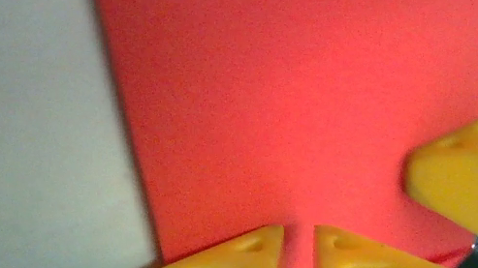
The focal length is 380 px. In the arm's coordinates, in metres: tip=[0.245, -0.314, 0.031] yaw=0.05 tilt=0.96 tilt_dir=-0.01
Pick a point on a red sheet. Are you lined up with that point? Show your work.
Red sheet: at (282, 76)
Going straight down, the gripper lands at: (293, 241)
Gap right in the image ~ 0.004 m
Gap up in the image ~ 0.043 m
Image right, in the arm's axes = (cos(yaw), sin(yaw)) = (cos(0.05), sin(0.05)) = (0.999, 0.050)
Image up, in the arm's axes = (-sin(yaw), cos(yaw)) = (-0.050, 0.999)
Move = gap right * image right + gap up * image up = 0.004 * (0.999, 0.050) + 0.043 * (-0.050, 0.999) = (0.002, 0.043) m
New position = tip + move = (0.245, -0.314) + (0.002, 0.043) = (0.247, -0.271) m
Distance to move = sqrt(0.002**2 + 0.043**2) = 0.043 m
Lined up (within 0.02 m)? 0.043 >= 0.02, so no
